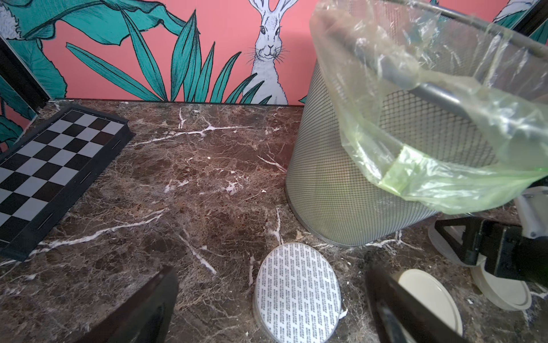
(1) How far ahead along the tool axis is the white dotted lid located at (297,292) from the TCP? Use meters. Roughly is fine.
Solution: 0.05
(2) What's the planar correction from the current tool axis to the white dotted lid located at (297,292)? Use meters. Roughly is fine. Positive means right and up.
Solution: (0.03, -0.09)
